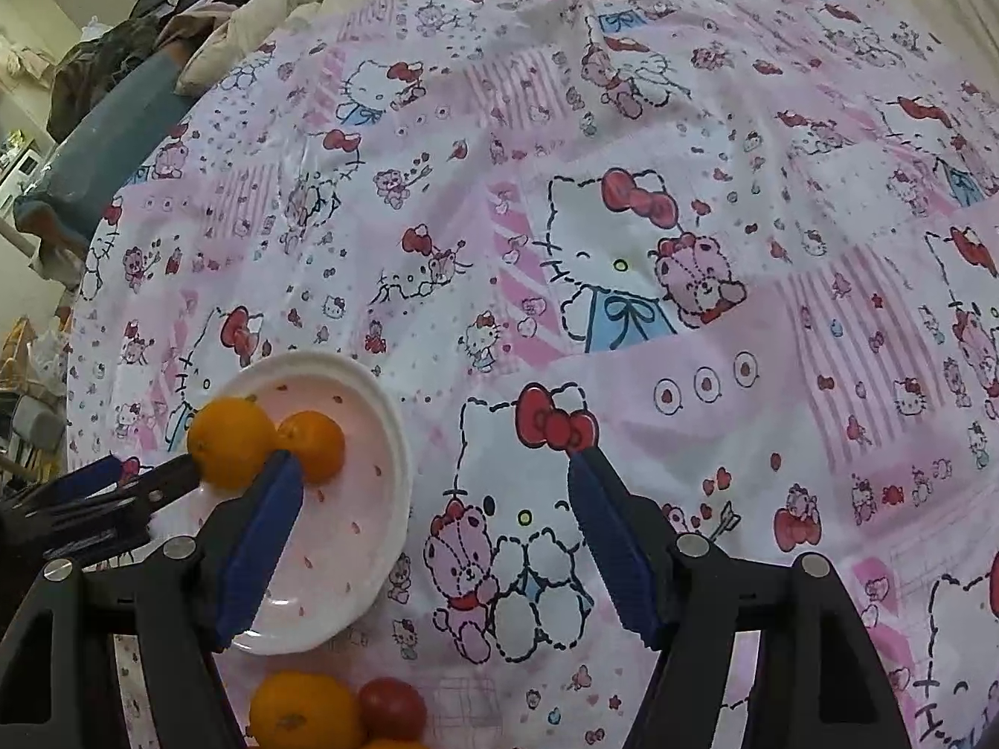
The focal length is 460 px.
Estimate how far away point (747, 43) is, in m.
0.283
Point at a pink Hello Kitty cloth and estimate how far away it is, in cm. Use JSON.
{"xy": [695, 213], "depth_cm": 24.0}
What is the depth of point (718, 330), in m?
0.205
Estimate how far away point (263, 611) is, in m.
0.231
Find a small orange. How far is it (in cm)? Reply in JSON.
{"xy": [306, 434], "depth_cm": 25.5}
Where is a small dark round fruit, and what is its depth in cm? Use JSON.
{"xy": [389, 703], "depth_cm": 16.9}
